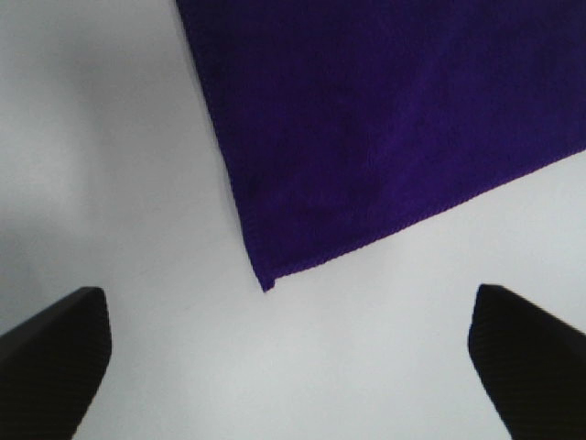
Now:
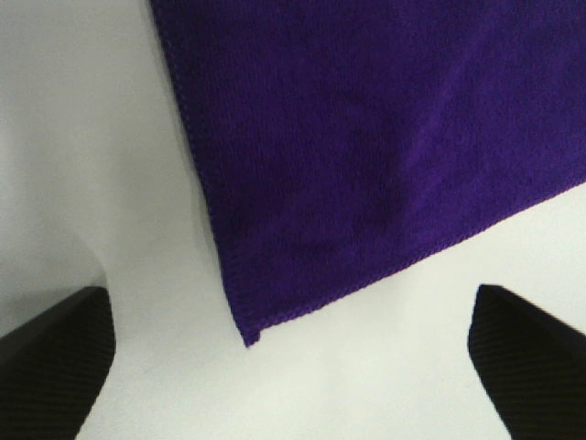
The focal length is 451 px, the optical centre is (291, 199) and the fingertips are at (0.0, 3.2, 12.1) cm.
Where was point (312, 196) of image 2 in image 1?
[313, 170]
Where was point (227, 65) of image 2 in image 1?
[241, 68]
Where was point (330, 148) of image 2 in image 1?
[325, 131]
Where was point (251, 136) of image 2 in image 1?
[261, 122]
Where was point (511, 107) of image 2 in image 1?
[485, 94]
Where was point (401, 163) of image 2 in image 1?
[386, 143]
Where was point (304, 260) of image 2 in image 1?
[308, 222]
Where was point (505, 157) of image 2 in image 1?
[482, 137]
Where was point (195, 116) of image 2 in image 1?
[218, 108]
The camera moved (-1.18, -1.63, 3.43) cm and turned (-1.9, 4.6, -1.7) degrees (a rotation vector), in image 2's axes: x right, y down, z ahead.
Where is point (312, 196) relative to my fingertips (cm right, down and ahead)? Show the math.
Same point in image 1: (313, 170)
Lens distortion: small
Corrected for the turn = (313, 170) rotated by (1.9, -4.6, 1.7) degrees = (278, 155)
Disparity in y = 155 − 196 = -41 px
Pixels from centre = 155 − 199 = -44 px
Depth = (focal length × move down − pixels from centre × move ahead) / disparity = (451 × (-1.63) − (-44) × 3.43) / (-41) = (-735.13 − (-150.92)) / (-41) = -584.21 / (-41) = 14.2 cm
Right of the camera = (x − centre x) × depth / focal length = (312 − 291) × 14.2 / 451 = 0.7 cm
Down from the camera = (y − centre y) × depth / focal length = (196 − 199) × 14.2 / 451 = -0.1 cm
From the fingertips = (right, down, depth) − fingertips = (0.7, -0.1, 14.2) − (0.0, 3.2, 12.1) = (0.7, -3.3, 2.1) cm
Between the fingers? no
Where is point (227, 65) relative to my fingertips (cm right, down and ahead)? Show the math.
Same point in image 1: (241, 68)
Lens distortion: small
Corrected for the turn = (241, 68) rotated by (1.9, -4.6, 1.7) degrees = (207, 48)
Disparity in x = 207 − 227 = -20 px
Pixels from centre = 207 − 291 = -84 px
Depth = (focal length × move right − pixels from centre × move ahead) / disparity = (451 × (-1.18) − (-84) × 3.43) / (-20) = (-532.18 − (-288.12)) / (-20) = -244.06 / (-20) = 12.2 cm
Right of the camera = (x − centre x) × depth / focal length = (227 − 291) × 12.2 / 451 = -1.7 cm
Down from the camera = (y − centre y) × depth / focal length = (65 − 199) × 12.2 / 451 = -3.6 cm
From the fingertips = (right, down, depth) − fingertips = (-1.7, -3.6, 12.2) − (0.0, 3.2, 12.1) = (-1.7, -6.8, 0.1) cm
Between the fingers? no
